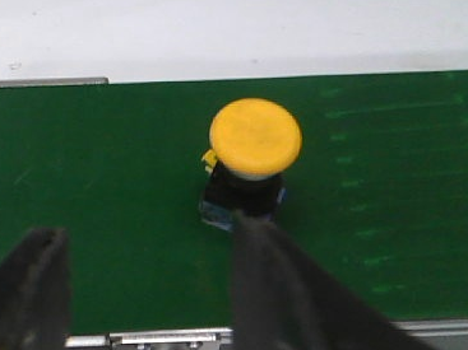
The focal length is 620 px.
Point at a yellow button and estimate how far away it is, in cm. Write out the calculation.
Position in the image: (255, 136)
Opposite edges: (224, 106), (286, 167)
Apparent size = sqrt((286 - 224)**2 + (167 - 106)**2) = 87 px
Actual size ~ 3.9 cm
Depth = focal length * actual size / apparent size = 620 * 3.9 / 87 = 27.8 cm
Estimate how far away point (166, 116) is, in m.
0.359
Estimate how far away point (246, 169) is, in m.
0.277
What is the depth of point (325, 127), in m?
0.354
